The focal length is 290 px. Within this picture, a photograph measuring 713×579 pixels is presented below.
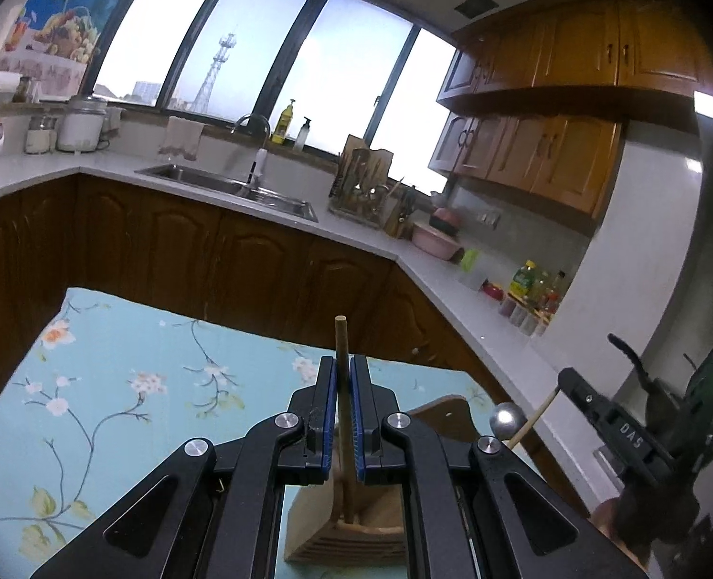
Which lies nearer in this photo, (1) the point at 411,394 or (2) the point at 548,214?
(1) the point at 411,394

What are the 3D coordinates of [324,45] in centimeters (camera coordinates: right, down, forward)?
(-16.7, -150.2, 134.3)

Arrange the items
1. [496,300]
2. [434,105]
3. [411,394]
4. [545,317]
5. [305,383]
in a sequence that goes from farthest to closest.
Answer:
1. [434,105]
2. [496,300]
3. [545,317]
4. [411,394]
5. [305,383]

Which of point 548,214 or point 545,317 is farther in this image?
point 548,214

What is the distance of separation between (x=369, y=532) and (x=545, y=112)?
4.481 feet

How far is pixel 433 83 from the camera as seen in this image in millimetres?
1565

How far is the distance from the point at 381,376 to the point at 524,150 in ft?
3.55

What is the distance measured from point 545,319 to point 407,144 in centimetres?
137.5

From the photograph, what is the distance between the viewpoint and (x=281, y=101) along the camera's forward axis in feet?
4.72

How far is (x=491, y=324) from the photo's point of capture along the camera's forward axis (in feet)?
2.83

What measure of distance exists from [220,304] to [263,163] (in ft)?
2.36

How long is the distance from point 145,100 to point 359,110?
1.36 m

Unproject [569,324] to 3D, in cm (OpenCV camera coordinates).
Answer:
(65.7, 10.7, 73.0)

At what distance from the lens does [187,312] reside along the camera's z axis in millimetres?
1115

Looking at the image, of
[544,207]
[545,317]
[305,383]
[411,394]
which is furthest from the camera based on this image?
[544,207]

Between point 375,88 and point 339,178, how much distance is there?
0.76 meters

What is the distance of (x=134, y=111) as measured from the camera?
1.09m

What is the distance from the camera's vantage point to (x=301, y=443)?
75 millimetres

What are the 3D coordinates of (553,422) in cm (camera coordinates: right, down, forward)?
(40.0, 26.4, 45.1)

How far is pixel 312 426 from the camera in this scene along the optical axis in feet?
0.26

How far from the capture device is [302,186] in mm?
1526

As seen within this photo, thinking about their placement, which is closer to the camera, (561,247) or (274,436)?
(274,436)

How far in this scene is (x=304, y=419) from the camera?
0.274 ft
